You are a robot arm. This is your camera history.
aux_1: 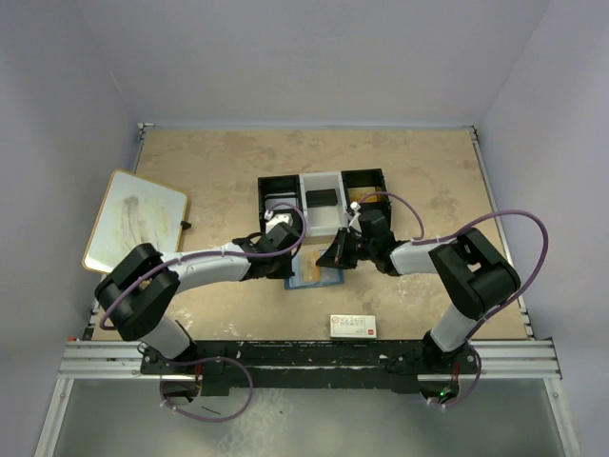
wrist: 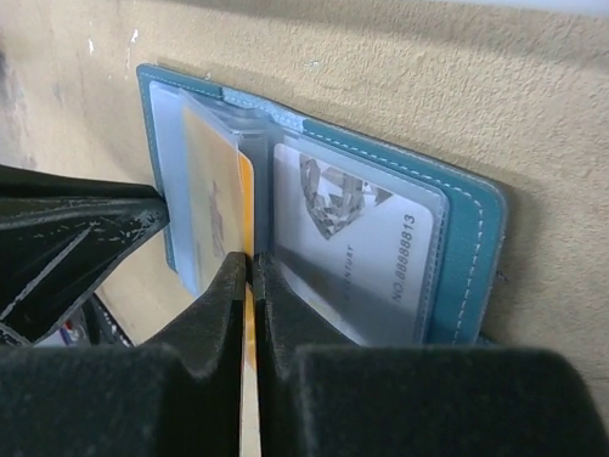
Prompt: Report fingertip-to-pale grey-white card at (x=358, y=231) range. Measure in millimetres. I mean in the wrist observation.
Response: 40 mm.

